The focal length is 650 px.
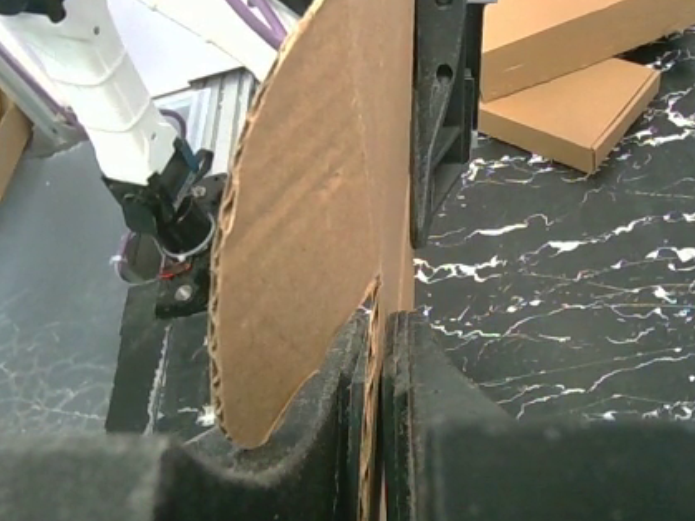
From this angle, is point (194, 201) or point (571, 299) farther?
point (194, 201)

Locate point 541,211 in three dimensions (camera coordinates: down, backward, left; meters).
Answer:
(-0.049, -0.640, -0.195)

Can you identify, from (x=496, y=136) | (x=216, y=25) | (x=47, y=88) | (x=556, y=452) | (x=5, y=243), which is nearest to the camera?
(x=556, y=452)

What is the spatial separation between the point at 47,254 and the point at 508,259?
582mm

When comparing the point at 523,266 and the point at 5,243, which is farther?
the point at 5,243

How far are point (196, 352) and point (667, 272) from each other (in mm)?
464

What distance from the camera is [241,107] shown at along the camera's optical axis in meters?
0.91

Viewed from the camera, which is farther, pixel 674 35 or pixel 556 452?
pixel 674 35

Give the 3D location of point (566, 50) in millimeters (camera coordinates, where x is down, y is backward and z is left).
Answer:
(-226, -675, -235)

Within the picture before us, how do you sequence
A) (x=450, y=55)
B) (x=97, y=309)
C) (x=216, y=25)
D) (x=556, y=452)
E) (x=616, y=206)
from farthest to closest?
(x=97, y=309) > (x=616, y=206) > (x=216, y=25) > (x=450, y=55) > (x=556, y=452)

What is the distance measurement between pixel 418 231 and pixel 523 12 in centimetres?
49.4

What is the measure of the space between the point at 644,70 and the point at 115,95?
0.52 meters

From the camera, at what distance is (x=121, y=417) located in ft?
2.19

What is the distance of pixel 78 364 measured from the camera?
2.397ft

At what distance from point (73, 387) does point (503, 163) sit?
0.51 meters

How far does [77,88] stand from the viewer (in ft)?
1.82

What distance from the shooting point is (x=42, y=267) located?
848 millimetres

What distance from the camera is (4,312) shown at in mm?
823

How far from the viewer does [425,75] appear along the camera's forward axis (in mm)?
294

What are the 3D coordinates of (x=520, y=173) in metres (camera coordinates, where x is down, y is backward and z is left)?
(-0.092, -0.677, -0.183)

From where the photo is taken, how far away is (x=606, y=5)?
64.6cm

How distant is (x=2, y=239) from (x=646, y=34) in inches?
33.18

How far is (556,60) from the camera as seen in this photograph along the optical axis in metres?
0.68
